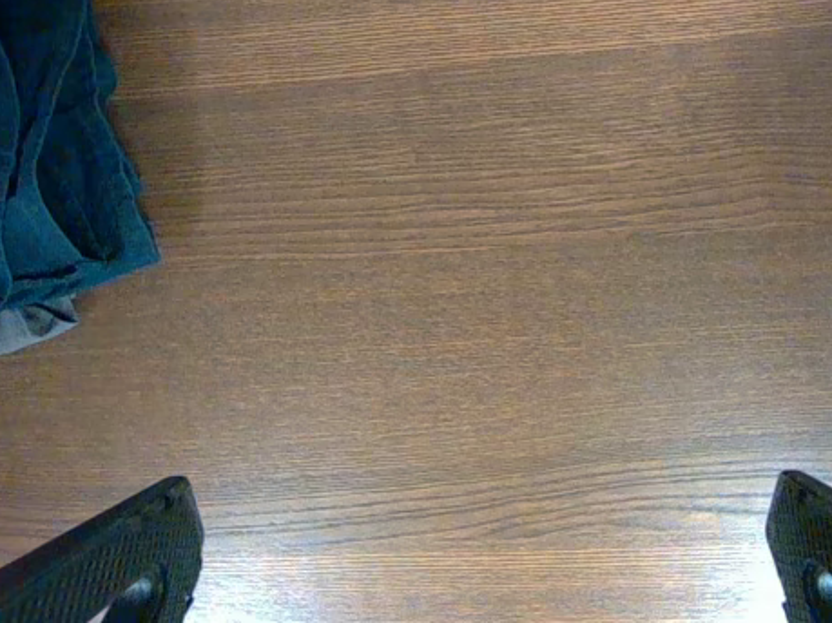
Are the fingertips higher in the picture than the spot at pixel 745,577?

Yes.

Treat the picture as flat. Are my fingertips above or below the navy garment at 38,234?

The fingertips appear below the navy garment at 38,234 in the picture.

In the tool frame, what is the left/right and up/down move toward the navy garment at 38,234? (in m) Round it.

Move the gripper 0.23m left and 0.03m down.

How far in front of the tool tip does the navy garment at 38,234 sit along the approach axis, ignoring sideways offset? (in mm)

About 206mm, forward only.

